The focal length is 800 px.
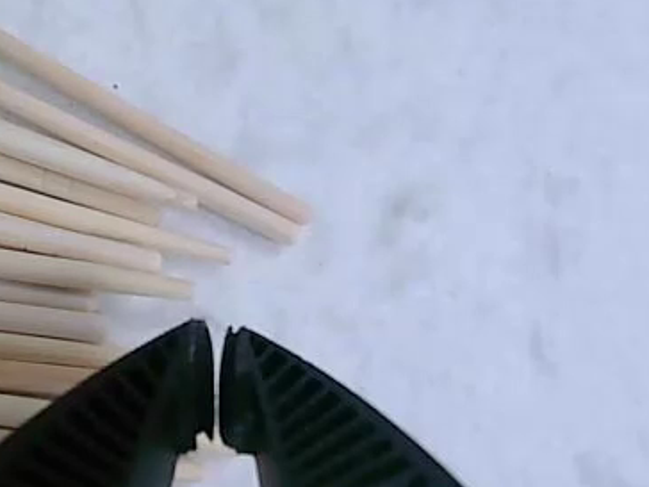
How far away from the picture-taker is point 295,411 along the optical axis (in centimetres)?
10.9

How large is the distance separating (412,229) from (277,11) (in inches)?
2.63

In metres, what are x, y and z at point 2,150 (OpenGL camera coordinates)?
(-0.071, 0.020, -0.172)

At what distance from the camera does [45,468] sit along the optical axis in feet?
0.313

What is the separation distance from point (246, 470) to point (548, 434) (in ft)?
0.245

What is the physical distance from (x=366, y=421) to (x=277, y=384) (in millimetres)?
15

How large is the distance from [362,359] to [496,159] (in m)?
0.069

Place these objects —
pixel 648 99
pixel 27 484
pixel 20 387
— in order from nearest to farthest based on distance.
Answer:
1. pixel 27 484
2. pixel 20 387
3. pixel 648 99

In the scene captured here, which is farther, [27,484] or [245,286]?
[245,286]

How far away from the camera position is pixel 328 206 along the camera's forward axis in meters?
0.197

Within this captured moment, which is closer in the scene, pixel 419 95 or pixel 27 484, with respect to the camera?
pixel 27 484

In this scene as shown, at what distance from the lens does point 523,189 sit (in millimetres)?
218

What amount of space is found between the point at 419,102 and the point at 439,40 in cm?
2.2

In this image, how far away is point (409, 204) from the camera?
205mm

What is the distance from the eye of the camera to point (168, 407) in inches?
4.38

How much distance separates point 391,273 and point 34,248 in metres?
0.084

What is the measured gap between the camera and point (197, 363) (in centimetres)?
12.5

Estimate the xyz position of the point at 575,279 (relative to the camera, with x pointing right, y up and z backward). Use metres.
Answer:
(0.065, -0.009, -0.215)

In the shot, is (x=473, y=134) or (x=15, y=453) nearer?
(x=15, y=453)

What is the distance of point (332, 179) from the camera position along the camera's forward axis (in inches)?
7.85

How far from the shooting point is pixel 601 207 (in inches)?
8.88

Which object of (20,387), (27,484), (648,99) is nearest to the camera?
(27,484)

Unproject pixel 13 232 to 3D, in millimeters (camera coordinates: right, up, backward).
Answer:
(-67, 2, -169)
